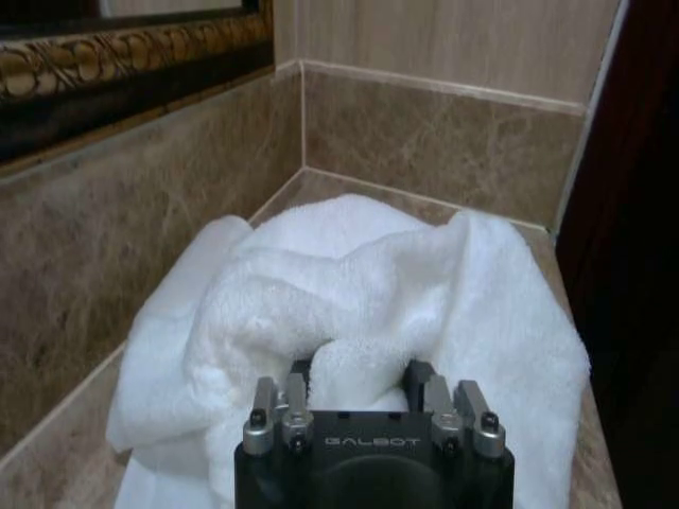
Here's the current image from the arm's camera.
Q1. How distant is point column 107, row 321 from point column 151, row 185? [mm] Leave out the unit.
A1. 80

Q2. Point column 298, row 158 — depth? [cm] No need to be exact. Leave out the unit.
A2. 49

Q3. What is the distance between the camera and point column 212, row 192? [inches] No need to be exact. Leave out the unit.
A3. 13

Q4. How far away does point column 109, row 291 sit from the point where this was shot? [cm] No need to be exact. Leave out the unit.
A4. 24

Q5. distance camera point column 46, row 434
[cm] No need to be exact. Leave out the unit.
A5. 21

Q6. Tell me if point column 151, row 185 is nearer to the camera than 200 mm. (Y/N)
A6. N

